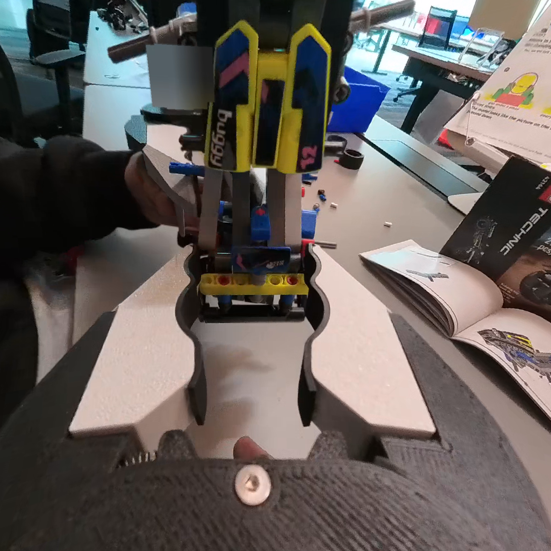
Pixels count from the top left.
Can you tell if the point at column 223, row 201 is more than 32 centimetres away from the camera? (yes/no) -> No
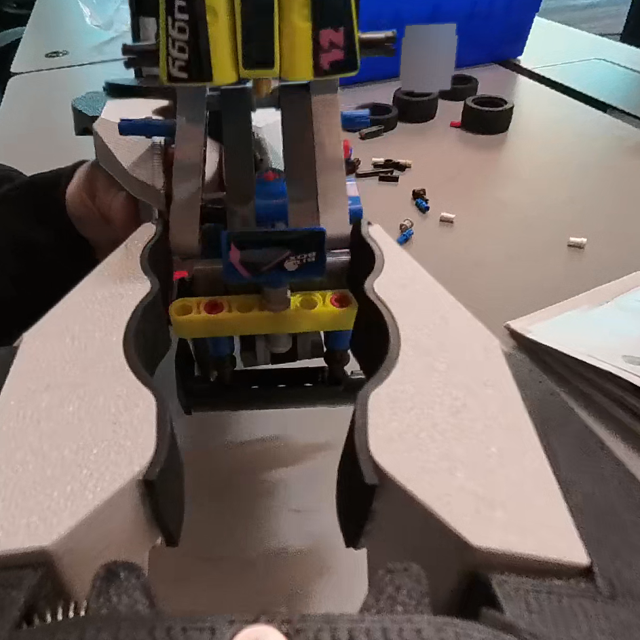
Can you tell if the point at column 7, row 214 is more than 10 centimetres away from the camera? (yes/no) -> Yes
